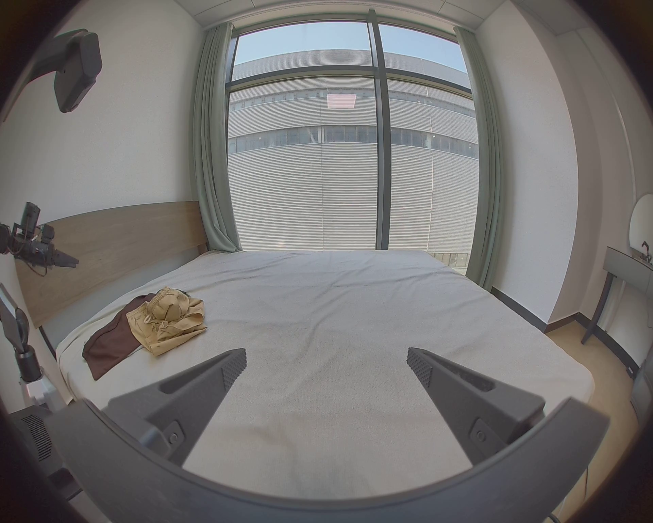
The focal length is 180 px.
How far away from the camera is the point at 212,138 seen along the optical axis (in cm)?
113.0

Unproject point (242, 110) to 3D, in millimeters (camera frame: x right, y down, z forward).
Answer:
(-758, -1383, 1205)

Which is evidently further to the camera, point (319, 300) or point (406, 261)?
point (406, 261)

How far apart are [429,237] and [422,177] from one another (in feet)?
1.722

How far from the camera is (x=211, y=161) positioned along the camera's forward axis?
3.956ft

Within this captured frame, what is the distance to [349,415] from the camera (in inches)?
10.35

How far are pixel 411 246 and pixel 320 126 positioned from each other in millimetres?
1312

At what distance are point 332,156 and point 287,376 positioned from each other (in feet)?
5.063

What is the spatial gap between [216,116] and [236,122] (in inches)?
8.17

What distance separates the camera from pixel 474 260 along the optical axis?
4.310 feet

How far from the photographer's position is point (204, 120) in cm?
105.6

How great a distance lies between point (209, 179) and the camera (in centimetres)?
122.6

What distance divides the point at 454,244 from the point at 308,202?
1.405 meters

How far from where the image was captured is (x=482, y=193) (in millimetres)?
1151

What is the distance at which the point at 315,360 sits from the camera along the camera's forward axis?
403mm

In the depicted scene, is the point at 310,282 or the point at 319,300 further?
the point at 310,282

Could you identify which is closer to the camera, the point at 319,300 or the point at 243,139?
the point at 319,300

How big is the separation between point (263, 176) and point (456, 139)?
5.844 ft

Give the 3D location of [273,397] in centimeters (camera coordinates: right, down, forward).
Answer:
(-10.8, 28.2, 30.2)

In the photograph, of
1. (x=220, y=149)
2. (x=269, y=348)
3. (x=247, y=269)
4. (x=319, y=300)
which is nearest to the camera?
(x=269, y=348)

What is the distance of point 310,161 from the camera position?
1.376 metres

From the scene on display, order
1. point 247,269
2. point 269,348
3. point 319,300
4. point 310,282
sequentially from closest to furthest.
point 269,348, point 319,300, point 310,282, point 247,269

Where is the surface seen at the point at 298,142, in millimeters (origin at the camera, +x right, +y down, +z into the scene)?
(-227, -1015, 1323)
